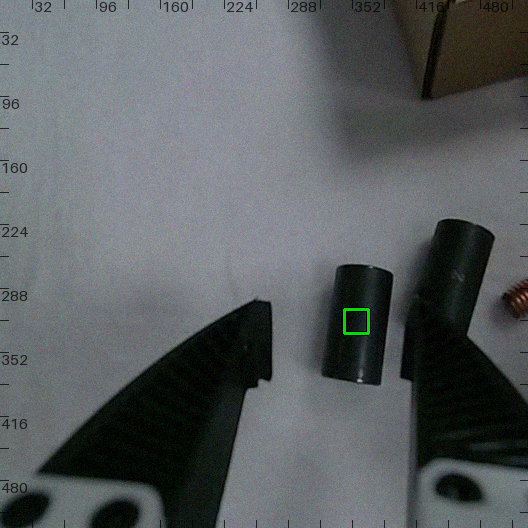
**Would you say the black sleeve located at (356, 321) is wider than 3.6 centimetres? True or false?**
false

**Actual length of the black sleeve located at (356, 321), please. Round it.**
3 centimetres

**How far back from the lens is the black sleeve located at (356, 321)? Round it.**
16 centimetres

